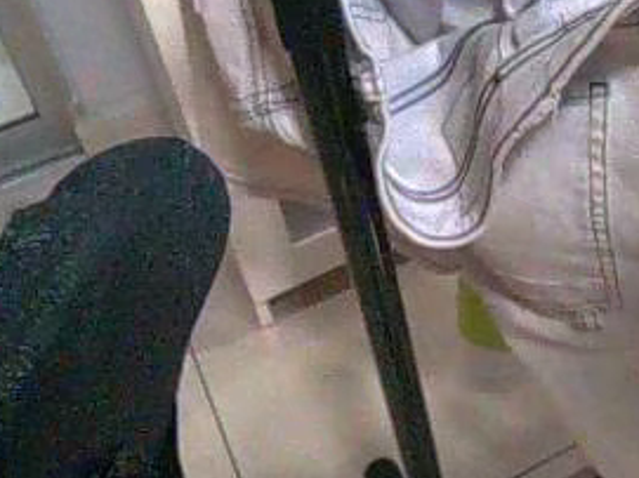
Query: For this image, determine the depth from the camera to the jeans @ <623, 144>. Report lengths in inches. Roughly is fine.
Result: Around 14 in
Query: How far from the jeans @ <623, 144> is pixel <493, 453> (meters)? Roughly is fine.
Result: Around 0.66 m
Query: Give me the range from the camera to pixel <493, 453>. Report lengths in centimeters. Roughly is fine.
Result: Around 96 cm
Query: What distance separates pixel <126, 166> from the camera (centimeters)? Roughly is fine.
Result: Around 9 cm
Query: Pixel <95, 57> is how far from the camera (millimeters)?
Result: Around 1167 mm
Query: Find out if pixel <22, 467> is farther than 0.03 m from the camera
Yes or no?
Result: Yes
